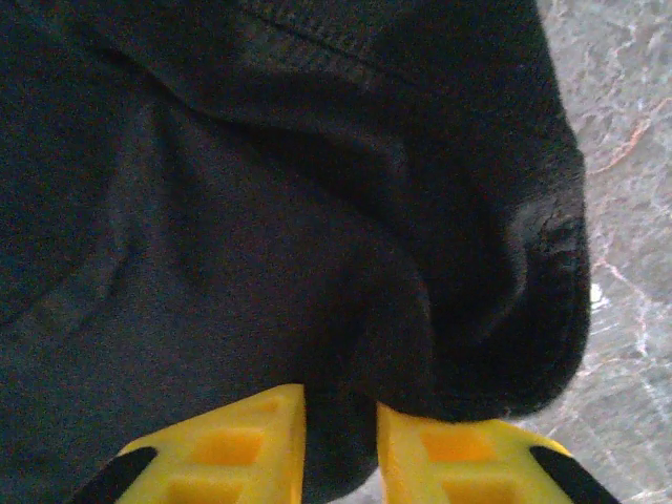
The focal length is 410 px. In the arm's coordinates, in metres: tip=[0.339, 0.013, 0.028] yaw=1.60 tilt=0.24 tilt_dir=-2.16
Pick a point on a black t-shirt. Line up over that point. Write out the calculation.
Black t-shirt: at (263, 194)
Going straight down, the gripper lands at: (348, 380)
Gap right in the picture ≈ -0.021 m
Gap up in the picture ≈ 0.046 m
Picture right, in the arm's axes = (cos(yaw), sin(yaw)) = (cos(1.60), sin(1.60)) = (-0.029, 1.000)
Picture up, in the arm's axes = (-sin(yaw), cos(yaw)) = (-1.000, -0.029)
Move = gap right × picture right + gap up × picture up = -0.021 × (-0.029, 1.000) + 0.046 × (-1.000, -0.029) = (-0.045, -0.022) m
Goal = tip + move = (0.339, 0.013) + (-0.045, -0.022) = (0.294, -0.009) m
Distance to move = √((-0.045)² + (-0.022)²) = 0.050 m
Lined up before the move (within 0.02 m)? 0.050 ≥ 0.02, so no
